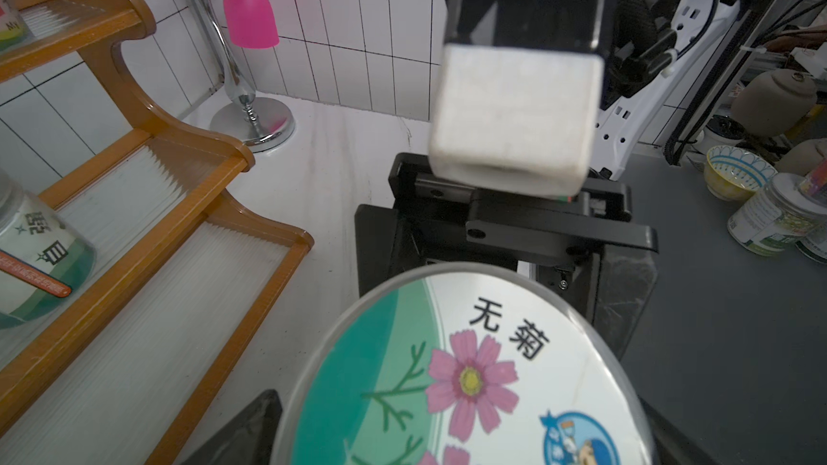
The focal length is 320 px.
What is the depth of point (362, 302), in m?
0.076
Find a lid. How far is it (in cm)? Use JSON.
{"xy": [493, 376], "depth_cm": 6.9}
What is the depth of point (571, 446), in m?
0.062
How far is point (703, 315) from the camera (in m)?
0.457
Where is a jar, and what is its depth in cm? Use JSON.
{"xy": [780, 215], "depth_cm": 48.3}
